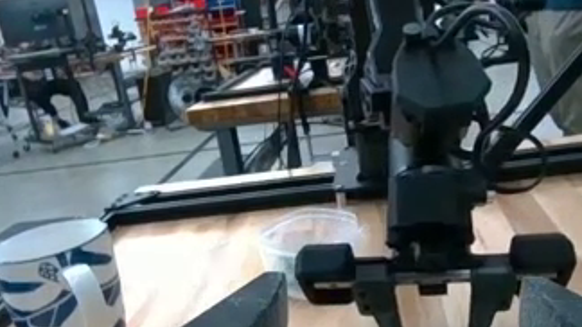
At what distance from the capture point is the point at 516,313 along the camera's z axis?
427 mm

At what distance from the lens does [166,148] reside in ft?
15.668

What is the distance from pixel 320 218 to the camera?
56.8 cm

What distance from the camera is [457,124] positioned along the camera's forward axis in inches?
14.83

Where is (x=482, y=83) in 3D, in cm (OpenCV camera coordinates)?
(12.3, -5.1, 36.7)

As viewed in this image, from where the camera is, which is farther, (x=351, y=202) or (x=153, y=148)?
(x=153, y=148)

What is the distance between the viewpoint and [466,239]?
0.378 metres

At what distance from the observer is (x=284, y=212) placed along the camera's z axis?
0.759 meters

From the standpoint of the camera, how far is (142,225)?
80.6 cm

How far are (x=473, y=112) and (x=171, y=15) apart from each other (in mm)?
4421

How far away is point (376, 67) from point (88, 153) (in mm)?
4872

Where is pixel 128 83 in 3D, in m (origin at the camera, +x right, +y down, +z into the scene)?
(-1.325, -0.649, 5.058)

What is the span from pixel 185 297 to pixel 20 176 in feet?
14.778

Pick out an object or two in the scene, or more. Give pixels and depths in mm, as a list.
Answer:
- cup (60, 300): 426 mm

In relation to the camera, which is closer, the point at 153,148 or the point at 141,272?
the point at 141,272

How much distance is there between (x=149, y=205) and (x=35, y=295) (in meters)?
0.397

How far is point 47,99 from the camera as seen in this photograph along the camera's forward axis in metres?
5.113

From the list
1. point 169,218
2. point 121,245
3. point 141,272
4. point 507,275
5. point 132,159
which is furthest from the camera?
point 132,159
